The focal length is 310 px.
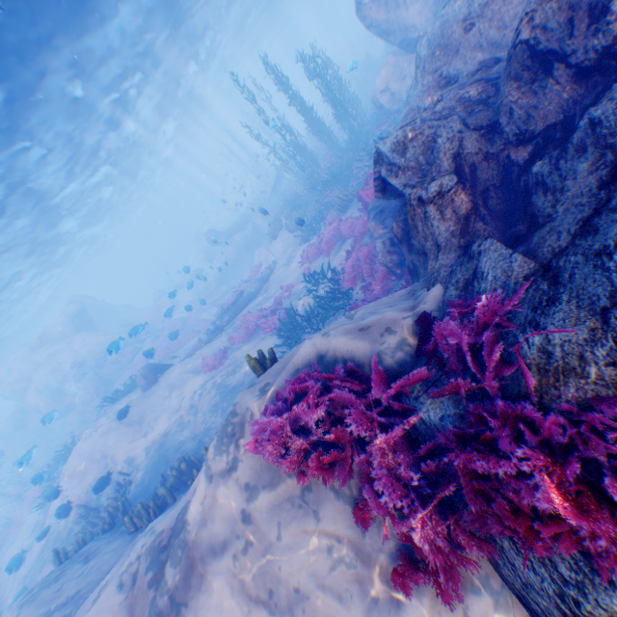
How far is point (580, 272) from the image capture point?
2.59 metres

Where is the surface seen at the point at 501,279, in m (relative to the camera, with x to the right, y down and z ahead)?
(2.14, -0.33, 3.42)

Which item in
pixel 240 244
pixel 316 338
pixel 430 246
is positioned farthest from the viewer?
pixel 240 244

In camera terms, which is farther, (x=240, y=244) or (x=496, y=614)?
(x=240, y=244)

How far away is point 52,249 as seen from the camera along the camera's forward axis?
28.9 m

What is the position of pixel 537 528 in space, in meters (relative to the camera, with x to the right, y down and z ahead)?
(1.74, 1.67, 2.34)

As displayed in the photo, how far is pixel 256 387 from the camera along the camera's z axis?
4.79m

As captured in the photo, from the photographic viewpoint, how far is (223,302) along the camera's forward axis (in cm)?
2131

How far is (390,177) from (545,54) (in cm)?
238

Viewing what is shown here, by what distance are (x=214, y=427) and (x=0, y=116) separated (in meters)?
14.3

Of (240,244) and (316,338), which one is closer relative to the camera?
(316,338)

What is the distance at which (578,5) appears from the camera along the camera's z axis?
3604 millimetres

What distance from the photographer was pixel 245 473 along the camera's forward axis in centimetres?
412

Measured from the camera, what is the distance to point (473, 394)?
297cm

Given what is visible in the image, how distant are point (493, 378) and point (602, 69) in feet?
13.0

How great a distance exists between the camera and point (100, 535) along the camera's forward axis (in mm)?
9148

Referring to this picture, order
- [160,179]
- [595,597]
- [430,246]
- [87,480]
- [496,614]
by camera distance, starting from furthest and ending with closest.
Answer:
[160,179], [87,480], [430,246], [496,614], [595,597]

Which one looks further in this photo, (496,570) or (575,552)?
(496,570)

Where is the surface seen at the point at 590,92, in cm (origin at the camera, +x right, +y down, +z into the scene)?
(351, -269, 384)

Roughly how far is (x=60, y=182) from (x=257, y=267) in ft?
45.6

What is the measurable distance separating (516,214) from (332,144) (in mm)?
18110

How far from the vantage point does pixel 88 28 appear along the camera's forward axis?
487 inches

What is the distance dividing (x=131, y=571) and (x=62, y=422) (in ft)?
109
